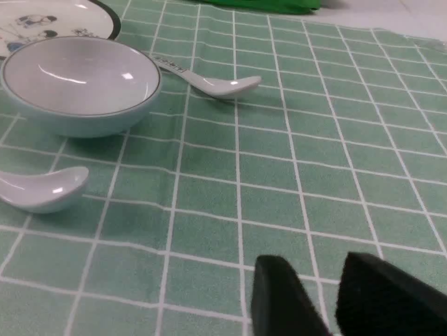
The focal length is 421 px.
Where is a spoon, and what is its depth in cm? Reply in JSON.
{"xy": [8, 182], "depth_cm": 30.2}
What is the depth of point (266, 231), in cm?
30.0
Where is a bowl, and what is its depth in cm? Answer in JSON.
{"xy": [81, 86], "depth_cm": 39.7}
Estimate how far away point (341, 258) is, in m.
0.288
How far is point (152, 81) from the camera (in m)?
0.354
